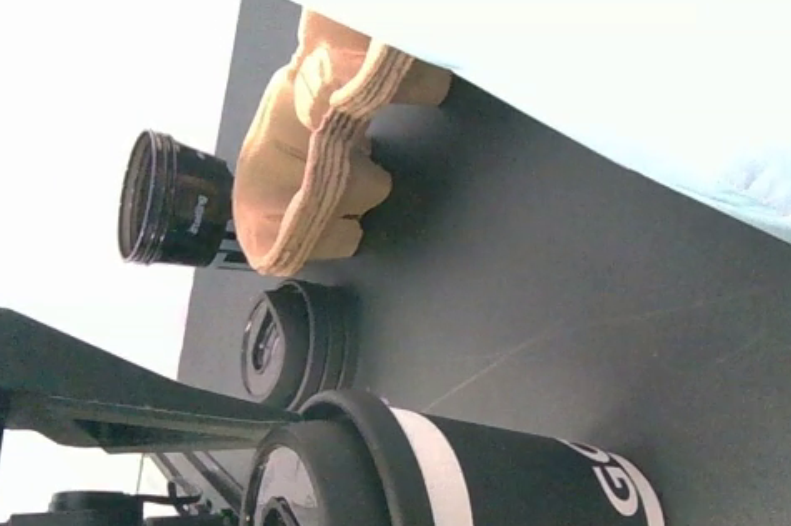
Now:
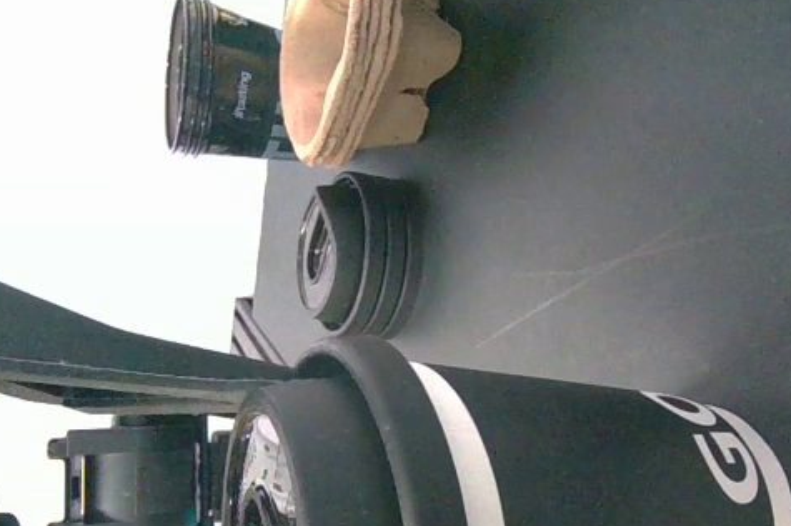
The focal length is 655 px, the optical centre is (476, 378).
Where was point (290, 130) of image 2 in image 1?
[244, 245]
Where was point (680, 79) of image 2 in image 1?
[565, 212]
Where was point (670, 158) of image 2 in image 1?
[561, 268]
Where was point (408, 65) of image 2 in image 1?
[349, 197]
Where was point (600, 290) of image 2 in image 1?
[513, 369]
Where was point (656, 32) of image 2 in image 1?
[546, 179]
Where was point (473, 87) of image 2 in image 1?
[403, 212]
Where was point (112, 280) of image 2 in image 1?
hidden
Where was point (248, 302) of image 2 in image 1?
hidden
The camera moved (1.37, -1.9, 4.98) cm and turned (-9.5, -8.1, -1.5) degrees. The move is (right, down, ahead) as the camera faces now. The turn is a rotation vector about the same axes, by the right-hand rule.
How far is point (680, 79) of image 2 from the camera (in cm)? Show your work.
Match in image 1: (565, 212)
Lens distortion: small
Without the rotation = (565, 212) rotated by (9.5, 8.1, 1.5) degrees = (677, 87)
Disparity in y = 87 - 79 = 8 px, too small to triangulate
Depth ≈ 19.3 cm
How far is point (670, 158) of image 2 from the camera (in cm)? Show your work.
Match in image 1: (561, 268)
Lens distortion: small
Without the rotation = (561, 268) rotated by (9.5, 8.1, 1.5) degrees = (668, 150)
Disparity in y = 150 - 158 = -8 px, too small to triangulate
Depth ≈ 19.7 cm
